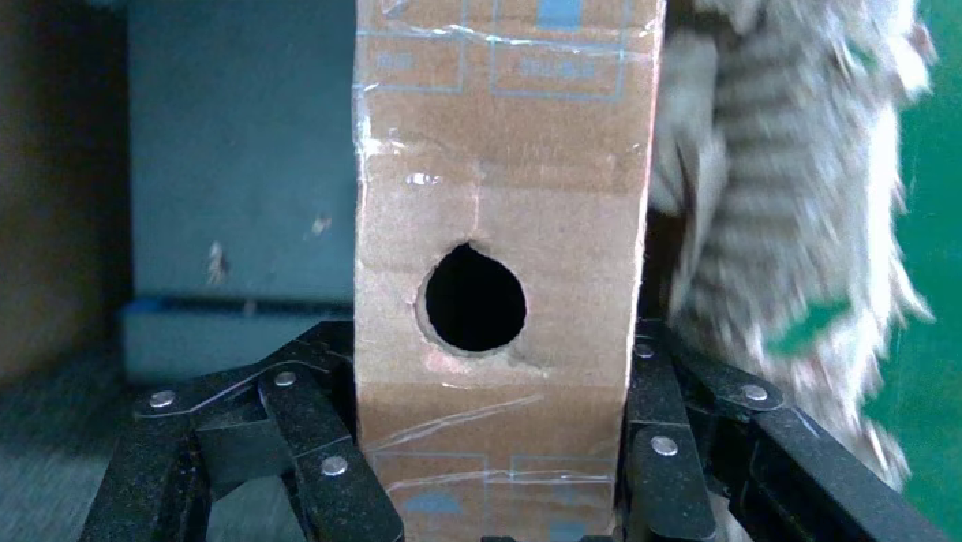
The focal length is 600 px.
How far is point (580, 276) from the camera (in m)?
0.10
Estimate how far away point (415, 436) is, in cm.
10.7
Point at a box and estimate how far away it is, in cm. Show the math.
Location: (511, 19)
Edge pixels: (357, 238), (640, 244)
Size in the image = sqrt((640 - 357)^2 + (244 - 238)^2) = 283 px
Real size ≈ 4.8 cm
Depth = focal length * real size / size in the image = 600 * 4.8 / 283 = 10.2 cm
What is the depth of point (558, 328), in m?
0.10
